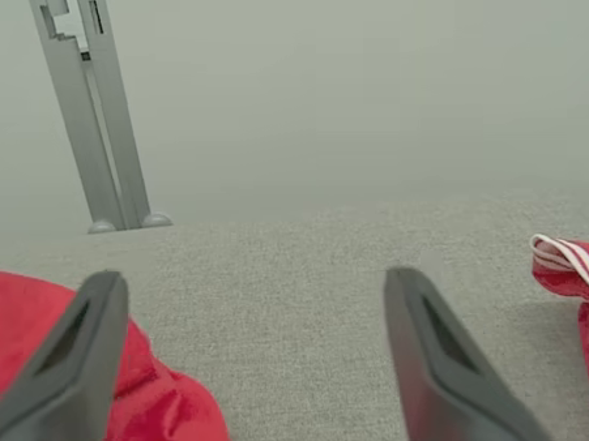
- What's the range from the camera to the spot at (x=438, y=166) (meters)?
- That's 0.804 m.
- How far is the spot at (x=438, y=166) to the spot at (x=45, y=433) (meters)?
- Straight line: 0.761 m.
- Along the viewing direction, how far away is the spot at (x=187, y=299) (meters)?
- Maybe 0.380 m.
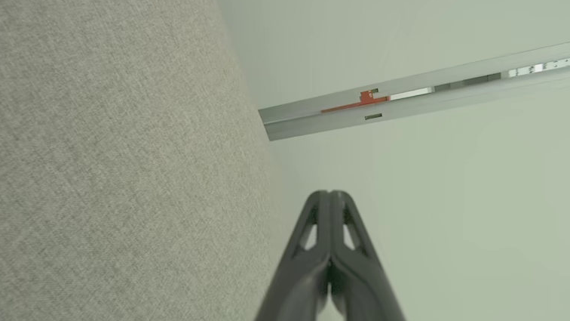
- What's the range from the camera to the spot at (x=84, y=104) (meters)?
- That's 0.198 m.
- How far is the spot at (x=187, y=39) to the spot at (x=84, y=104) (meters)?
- Straight line: 0.134 m.
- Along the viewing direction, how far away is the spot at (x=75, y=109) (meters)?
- Maybe 0.192 m.
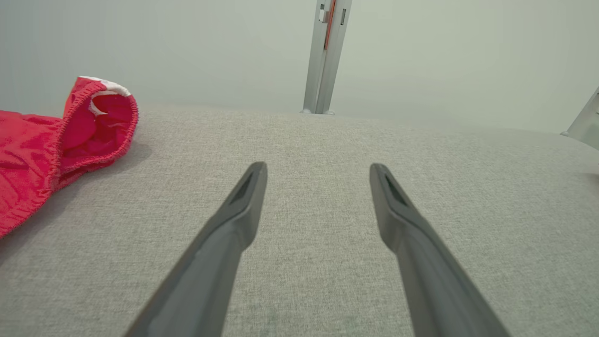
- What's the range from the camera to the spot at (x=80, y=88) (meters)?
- That's 0.241 m.
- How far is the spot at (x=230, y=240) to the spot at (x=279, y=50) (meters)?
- Straight line: 0.634 m.
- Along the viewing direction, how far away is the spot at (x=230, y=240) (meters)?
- Maybe 0.074 m.
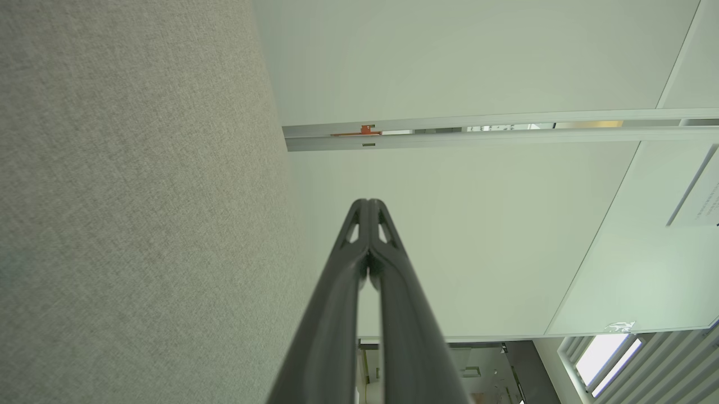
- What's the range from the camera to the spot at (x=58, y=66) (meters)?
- That's 0.122 m.
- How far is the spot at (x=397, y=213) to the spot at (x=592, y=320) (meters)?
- Straight line: 1.093 m.
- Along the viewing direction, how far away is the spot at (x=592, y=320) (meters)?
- Maybe 1.186 m.
